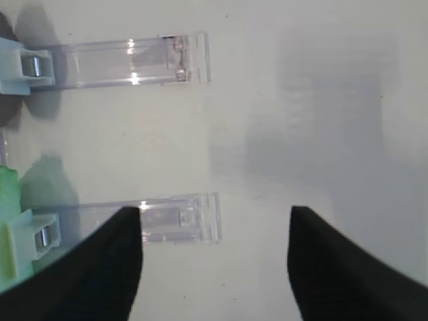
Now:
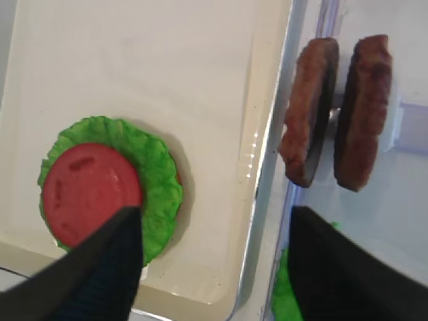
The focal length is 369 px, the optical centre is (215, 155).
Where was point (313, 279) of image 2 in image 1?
on the gripper
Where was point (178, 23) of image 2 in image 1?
out of view
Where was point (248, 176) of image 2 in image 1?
out of view
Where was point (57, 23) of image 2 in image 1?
out of view
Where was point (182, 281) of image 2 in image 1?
out of view
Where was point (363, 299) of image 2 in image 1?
on the gripper
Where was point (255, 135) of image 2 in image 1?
out of view
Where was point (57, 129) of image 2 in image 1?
out of view
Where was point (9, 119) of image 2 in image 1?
out of view
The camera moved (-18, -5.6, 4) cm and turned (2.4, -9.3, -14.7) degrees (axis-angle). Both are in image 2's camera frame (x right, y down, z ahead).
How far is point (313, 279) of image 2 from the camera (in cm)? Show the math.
In image 1: it moves with the camera, so can't triangulate
Depth by eye ≈ 9.7 cm
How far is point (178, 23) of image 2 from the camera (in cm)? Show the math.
In image 1: out of view, so can't triangulate
Depth by eye ≈ 29.5 cm
